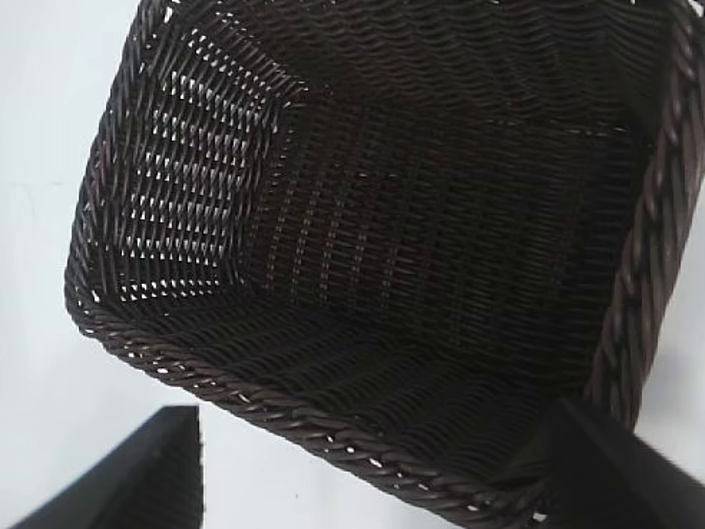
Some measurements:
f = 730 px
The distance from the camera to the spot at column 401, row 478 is 9 inches.
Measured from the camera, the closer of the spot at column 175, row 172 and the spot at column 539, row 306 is the spot at column 539, row 306.
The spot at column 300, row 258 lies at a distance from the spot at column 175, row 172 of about 3 inches.
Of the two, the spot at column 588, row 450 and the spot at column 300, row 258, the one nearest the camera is the spot at column 588, row 450.
